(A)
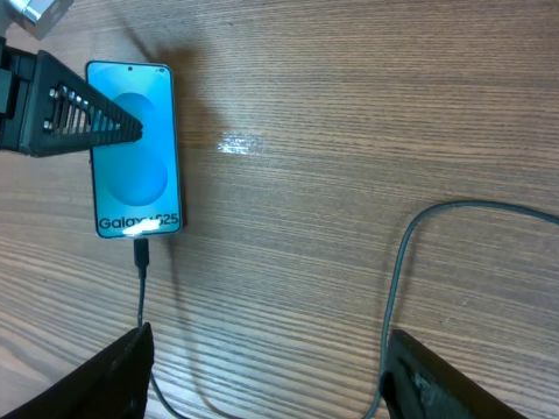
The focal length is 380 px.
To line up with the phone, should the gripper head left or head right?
Left

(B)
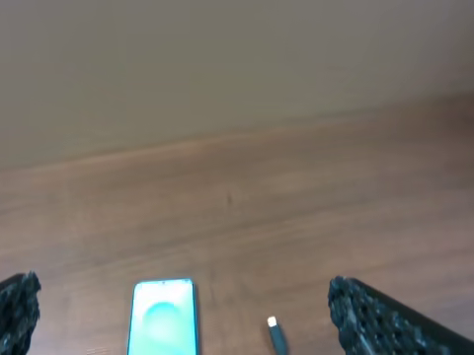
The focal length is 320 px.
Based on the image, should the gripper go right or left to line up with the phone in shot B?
Left

